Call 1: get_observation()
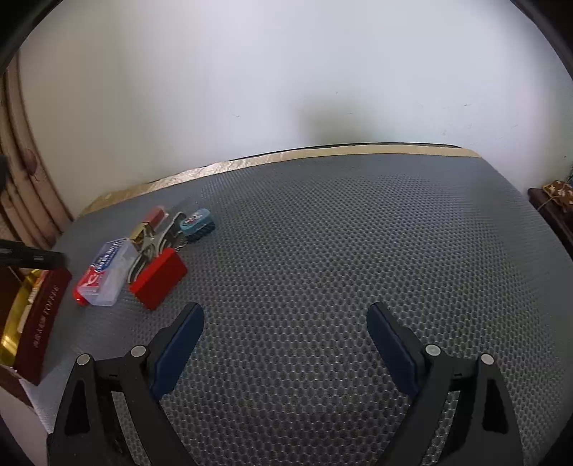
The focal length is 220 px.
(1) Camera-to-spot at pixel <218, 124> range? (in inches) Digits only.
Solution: 15.8
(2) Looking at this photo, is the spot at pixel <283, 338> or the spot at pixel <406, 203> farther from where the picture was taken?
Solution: spot at pixel <406, 203>
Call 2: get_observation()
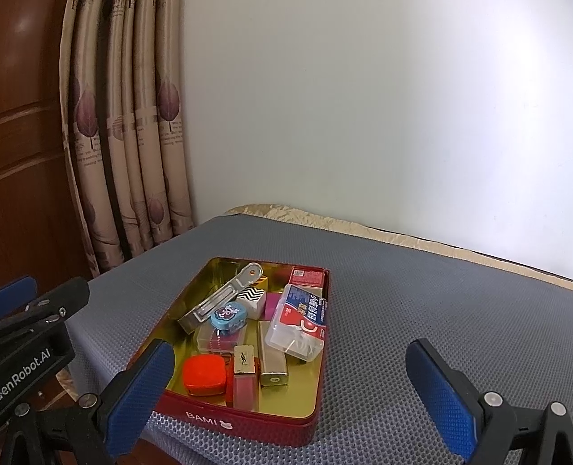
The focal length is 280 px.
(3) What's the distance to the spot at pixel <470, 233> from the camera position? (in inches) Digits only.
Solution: 21.2
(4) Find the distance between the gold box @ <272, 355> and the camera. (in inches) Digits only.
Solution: 10.7
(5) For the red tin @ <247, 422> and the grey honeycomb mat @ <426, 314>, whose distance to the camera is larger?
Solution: grey honeycomb mat
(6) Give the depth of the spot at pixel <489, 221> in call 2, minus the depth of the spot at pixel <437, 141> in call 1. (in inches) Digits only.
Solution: 5.8
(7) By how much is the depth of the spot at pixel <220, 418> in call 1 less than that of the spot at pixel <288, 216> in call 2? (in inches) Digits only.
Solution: 24.1
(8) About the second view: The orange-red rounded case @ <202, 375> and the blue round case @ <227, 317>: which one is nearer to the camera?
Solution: orange-red rounded case
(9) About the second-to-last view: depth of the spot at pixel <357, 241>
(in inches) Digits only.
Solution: 8.0
